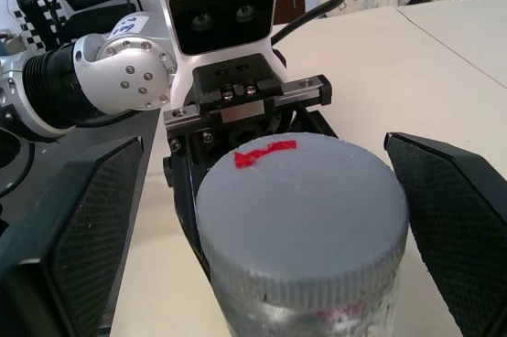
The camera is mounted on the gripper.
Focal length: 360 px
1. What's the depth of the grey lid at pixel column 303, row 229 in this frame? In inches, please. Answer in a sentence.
The grey lid at pixel column 303, row 229 is at a depth of 2.9 inches.
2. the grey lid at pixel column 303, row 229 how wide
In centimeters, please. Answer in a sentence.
The grey lid at pixel column 303, row 229 has a width of 4.4 centimeters.
